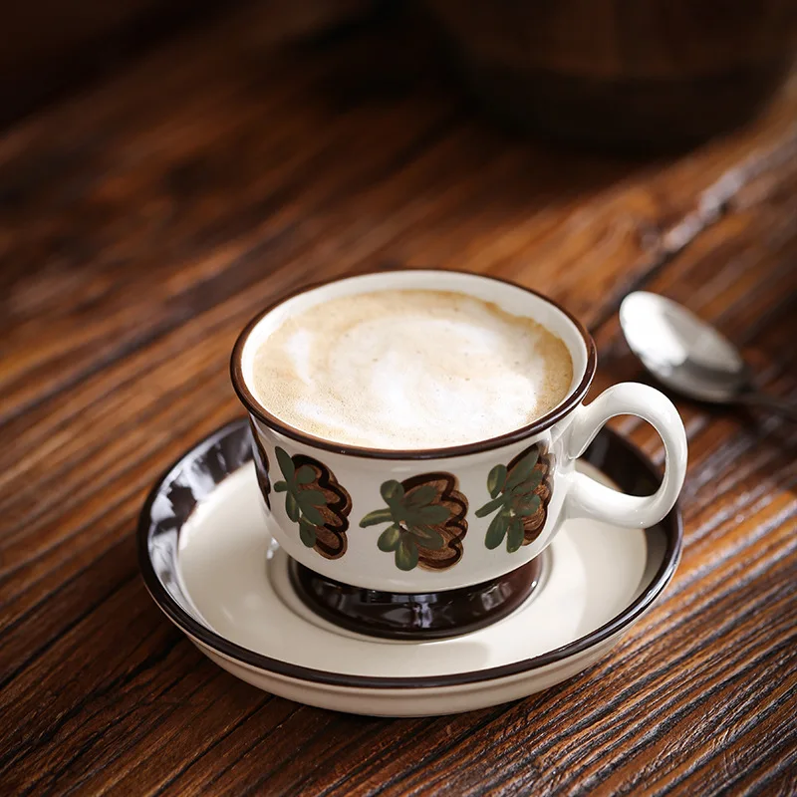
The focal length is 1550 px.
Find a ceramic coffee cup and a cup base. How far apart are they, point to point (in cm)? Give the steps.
Ceramic coffee cup: at (446, 473), depth ~ 40.2 cm
Cup base: at (416, 605), depth ~ 43.0 cm
Gap across the image ~ 3.8 cm
Depth gap = 43.0 - 40.2 = 2.8 cm
Total distance = sqrt(gap across the image**2 + depth gap**2) = sqrt(3.8**2 + 2.8**2) = 4.7 cm
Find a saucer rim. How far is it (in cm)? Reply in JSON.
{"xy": [395, 680], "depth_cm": 39.0}
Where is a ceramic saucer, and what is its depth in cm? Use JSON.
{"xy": [370, 671], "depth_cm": 41.7}
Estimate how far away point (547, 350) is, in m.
0.45
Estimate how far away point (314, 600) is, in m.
0.44
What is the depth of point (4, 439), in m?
0.55
